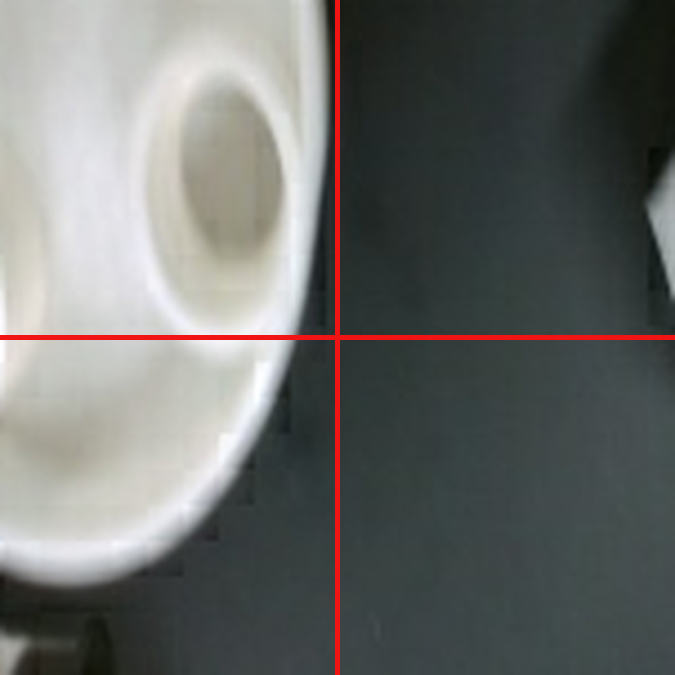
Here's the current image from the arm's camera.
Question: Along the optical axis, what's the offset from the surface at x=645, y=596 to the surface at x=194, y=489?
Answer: roughly -3.9 centimeters

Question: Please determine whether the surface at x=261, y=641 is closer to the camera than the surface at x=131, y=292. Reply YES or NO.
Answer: NO

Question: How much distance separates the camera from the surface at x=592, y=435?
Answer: roughly 17.0 centimeters

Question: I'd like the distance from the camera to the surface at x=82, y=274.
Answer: roughly 15.5 centimeters

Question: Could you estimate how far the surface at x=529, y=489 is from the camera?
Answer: roughly 17.2 centimeters

